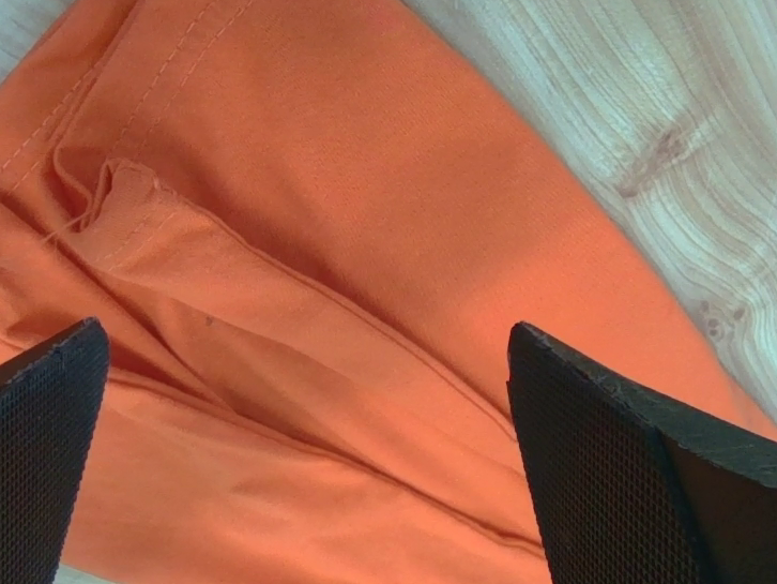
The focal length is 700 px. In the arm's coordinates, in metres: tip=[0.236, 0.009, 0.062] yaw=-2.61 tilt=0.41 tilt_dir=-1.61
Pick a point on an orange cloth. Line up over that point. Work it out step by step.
Orange cloth: pixel (244, 178)
Where the gripper would land: (262, 215)
Gap right in the image ≈ -0.005 m
Gap up in the image ≈ 0.011 m
Image right, in the arm's axes = (cos(yaw), sin(yaw)) = (cos(-2.61), sin(-2.61)) = (-0.862, -0.507)
Image up, in the arm's axes = (-sin(yaw), cos(yaw)) = (0.507, -0.862)
Move = gap right × image right + gap up × image up = -0.005 × (-0.862, -0.507) + 0.011 × (0.507, -0.862) = (0.010, -0.007) m
Goal = tip + move = (0.236, 0.009) + (0.010, -0.007) = (0.246, 0.002) m
Distance to move = √(0.010² + (-0.007)²) = 0.012 m
Lined up already (within 0.02 m)? 0.012 < 0.02, so yes
